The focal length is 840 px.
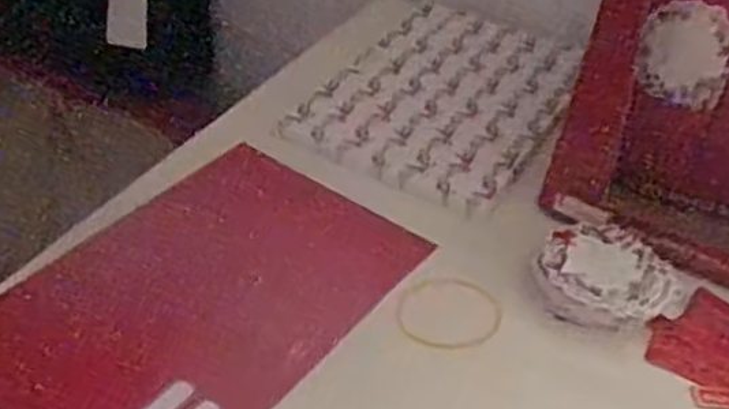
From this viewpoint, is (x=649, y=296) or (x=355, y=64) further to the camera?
(x=355, y=64)

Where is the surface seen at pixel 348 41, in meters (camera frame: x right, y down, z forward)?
(-0.014, -0.144, 0.743)

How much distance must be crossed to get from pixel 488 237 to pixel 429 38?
266 mm

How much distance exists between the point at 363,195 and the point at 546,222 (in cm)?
12.5

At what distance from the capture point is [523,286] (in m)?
0.528

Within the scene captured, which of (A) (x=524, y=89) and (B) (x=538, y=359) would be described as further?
(A) (x=524, y=89)

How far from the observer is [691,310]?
0.528 metres

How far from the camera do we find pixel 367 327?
1.581ft

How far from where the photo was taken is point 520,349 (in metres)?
0.493

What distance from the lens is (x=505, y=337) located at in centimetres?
49.8

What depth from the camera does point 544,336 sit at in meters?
0.503

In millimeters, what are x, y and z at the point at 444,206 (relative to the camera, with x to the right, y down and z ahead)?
(55, 1, 583)

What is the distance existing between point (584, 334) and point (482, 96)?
25.5cm

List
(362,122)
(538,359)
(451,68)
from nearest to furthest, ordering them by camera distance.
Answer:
(538,359) → (362,122) → (451,68)

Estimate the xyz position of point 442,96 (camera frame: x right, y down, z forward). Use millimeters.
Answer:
(64, -89, 688)

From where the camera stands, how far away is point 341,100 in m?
0.664

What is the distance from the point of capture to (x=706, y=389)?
19.12 inches

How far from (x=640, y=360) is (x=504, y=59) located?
0.332m

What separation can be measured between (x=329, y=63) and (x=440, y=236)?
21.6cm

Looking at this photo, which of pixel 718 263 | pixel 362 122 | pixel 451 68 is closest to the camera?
pixel 718 263

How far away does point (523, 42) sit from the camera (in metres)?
0.772

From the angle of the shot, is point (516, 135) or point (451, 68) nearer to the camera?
point (516, 135)

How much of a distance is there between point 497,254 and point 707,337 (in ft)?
0.438
